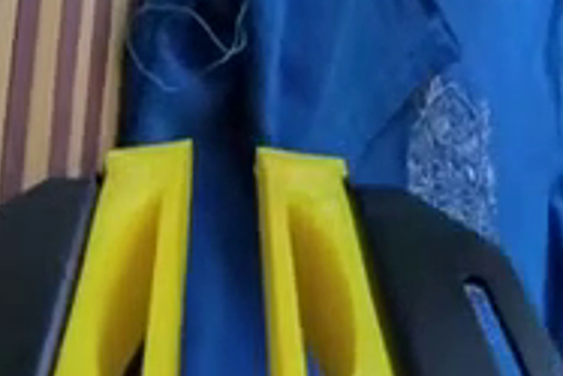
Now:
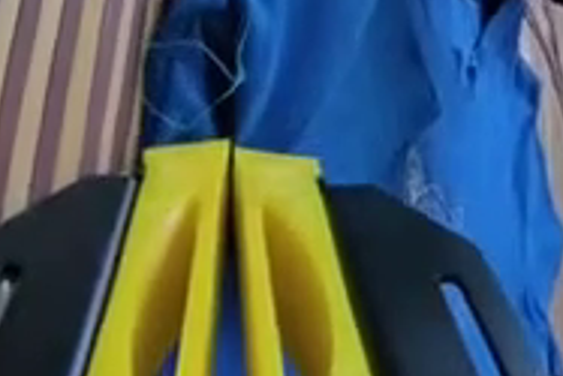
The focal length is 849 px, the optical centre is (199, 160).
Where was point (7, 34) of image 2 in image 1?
out of view
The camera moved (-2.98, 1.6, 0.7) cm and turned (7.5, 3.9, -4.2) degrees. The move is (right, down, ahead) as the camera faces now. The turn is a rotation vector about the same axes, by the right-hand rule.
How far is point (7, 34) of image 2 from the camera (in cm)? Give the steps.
In image 1: out of view, so can't triangulate
Depth by eye ~ 24.7 cm
